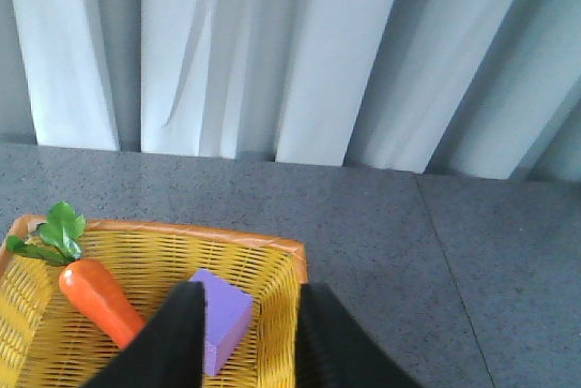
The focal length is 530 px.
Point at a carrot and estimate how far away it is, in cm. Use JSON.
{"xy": [89, 285], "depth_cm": 47.6}
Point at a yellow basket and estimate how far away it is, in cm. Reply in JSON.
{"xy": [25, 348], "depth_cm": 47.6}
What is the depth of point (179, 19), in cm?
55.6
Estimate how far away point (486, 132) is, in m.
0.726
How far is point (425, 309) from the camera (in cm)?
58.9
